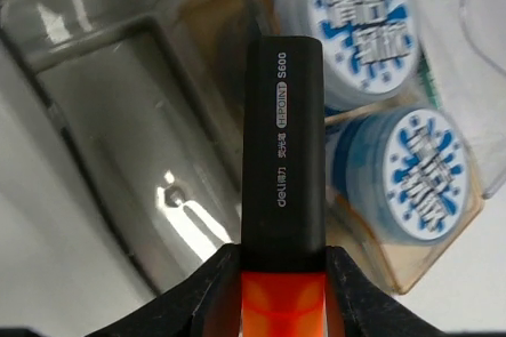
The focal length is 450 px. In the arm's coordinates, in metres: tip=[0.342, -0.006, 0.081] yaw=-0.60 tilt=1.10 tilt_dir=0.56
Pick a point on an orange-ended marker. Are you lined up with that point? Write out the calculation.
Orange-ended marker: at (283, 181)
Going straight down, the gripper lands at: (195, 249)
Error right in the image ≈ -0.011 m (measured in the arm's xy plane; from this camera angle, the point appears right of the landing spot)
Error up in the image ≈ 0.023 m
Image right, in the arm's axes = (cos(yaw), sin(yaw)) = (cos(-0.60), sin(-0.60)) = (0.825, -0.565)
Image up, in the arm's axes = (-sin(yaw), cos(yaw)) = (0.565, 0.825)
Move = error right × image right + error up × image up = -0.011 × (0.825, -0.565) + 0.023 × (0.565, 0.825) = (0.004, 0.025) m
New position = tip + move = (0.342, -0.006) + (0.004, 0.025) = (0.346, 0.019) m
Length of the move = √(0.004² + 0.025²) = 0.025 m
Lined up (within 0.02 m)? 0.025 ≥ 0.02, so no
